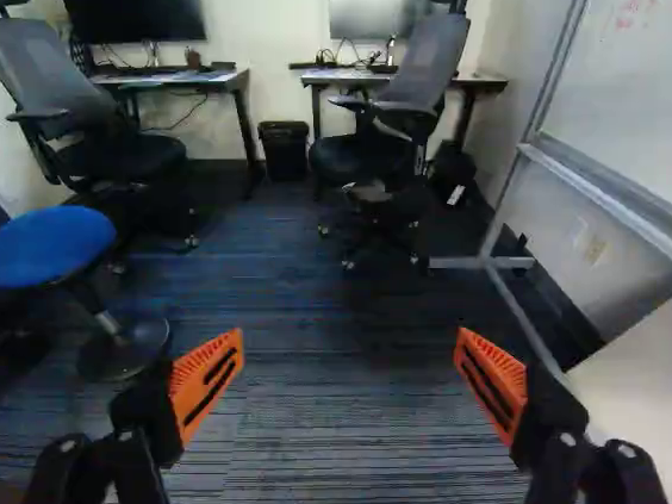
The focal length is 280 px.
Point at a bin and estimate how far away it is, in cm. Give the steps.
Position in the image: (285, 149)
Opposite edges: (283, 122), (283, 181)
Span in the image = 181 - 122 = 59 px
Actual span ≈ 44.2 cm
Depth = focal length * actual span / span in the image = 280 * 44.2 / 59 = 209.8 cm
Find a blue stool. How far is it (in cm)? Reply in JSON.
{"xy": [47, 247], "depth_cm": 74.7}
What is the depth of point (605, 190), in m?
0.751
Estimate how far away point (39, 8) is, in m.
1.637
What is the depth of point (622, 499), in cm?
8.5
